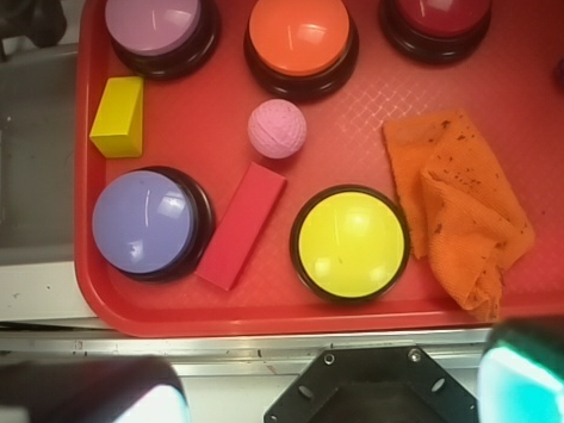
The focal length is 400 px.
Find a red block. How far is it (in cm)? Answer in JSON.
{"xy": [241, 225], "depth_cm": 27.6}
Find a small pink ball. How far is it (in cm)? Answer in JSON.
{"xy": [277, 130], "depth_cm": 25.9}
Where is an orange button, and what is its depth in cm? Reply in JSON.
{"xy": [298, 26], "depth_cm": 26.3}
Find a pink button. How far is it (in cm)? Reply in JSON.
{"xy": [154, 10], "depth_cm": 26.7}
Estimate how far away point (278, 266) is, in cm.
28.6
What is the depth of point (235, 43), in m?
0.299
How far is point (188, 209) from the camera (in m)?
0.263
